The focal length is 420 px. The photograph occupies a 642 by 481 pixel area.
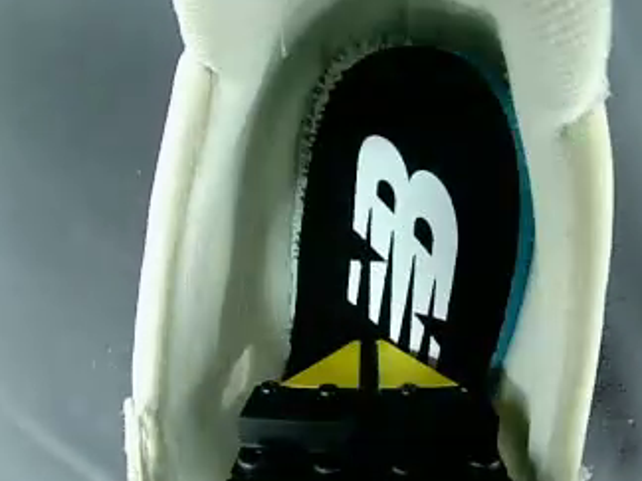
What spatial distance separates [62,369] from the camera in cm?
17.3

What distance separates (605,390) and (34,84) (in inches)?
11.30

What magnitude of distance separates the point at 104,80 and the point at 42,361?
0.469 ft

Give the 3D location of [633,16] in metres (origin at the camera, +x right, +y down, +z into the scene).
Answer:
(0.120, -0.085, 0.110)

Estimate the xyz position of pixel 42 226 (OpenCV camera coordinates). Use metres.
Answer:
(-0.130, -0.002, 0.163)

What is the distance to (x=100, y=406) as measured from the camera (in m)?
0.172

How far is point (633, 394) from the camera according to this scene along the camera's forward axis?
13.2cm

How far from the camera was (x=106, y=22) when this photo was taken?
0.476 ft

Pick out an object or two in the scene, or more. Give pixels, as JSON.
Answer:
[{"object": "insole", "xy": [405, 224]}]

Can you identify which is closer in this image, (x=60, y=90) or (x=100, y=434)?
(x=60, y=90)

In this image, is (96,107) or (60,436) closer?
(96,107)

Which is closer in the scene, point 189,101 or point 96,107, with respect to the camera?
point 189,101

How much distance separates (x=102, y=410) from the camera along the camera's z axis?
172 millimetres

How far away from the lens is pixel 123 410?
0.555 feet

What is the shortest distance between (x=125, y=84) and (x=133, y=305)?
89 mm

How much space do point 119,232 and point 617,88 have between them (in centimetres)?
20.0

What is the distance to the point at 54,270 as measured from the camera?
165 millimetres

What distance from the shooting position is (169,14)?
0.459ft
